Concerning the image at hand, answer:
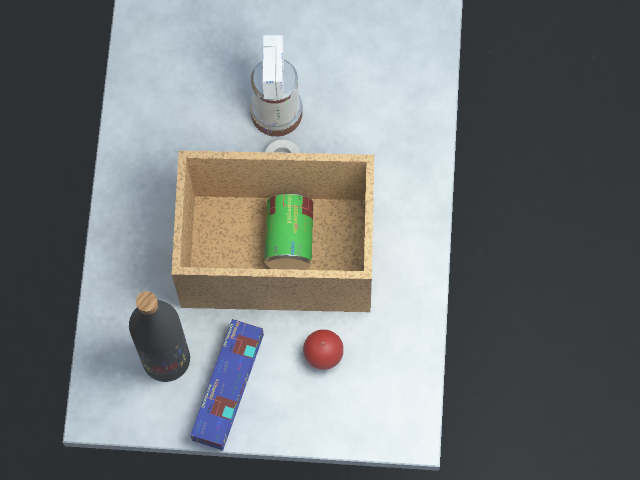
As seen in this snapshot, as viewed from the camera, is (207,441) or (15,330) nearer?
(207,441)

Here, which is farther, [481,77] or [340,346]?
[481,77]

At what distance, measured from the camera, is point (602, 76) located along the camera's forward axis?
153.69 inches

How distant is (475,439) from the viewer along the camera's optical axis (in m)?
3.651

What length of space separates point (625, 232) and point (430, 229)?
3.038ft

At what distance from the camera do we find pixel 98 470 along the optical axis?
11.947ft

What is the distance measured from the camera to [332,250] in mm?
2965

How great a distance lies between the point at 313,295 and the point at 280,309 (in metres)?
0.094

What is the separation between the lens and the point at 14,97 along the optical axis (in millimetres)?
3908

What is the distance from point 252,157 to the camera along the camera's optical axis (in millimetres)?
2840

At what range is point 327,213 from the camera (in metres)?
2.986

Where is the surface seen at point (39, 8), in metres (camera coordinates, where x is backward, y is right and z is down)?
(-3.976, -0.601, -0.496)

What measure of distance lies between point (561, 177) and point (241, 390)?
120.5 centimetres

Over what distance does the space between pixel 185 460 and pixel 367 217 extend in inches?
40.11

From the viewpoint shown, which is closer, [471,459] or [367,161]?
[367,161]

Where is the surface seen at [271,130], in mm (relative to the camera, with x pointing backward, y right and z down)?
(-3006, -79, -177)

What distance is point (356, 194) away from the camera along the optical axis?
2969 mm
